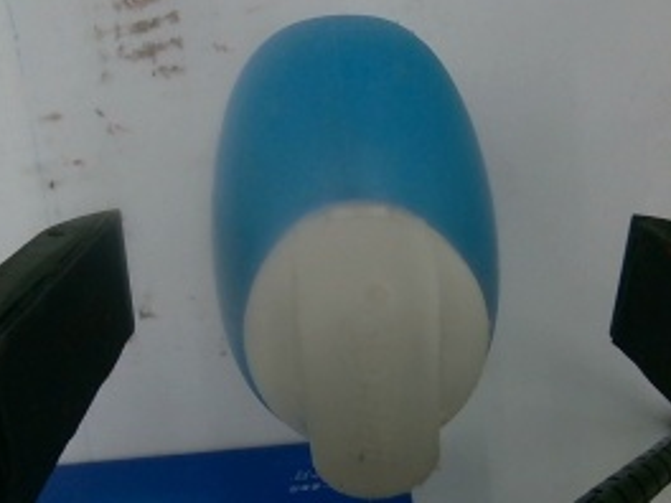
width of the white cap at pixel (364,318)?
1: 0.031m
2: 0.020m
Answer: 1
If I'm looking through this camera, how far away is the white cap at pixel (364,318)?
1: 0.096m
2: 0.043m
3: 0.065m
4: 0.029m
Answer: 3
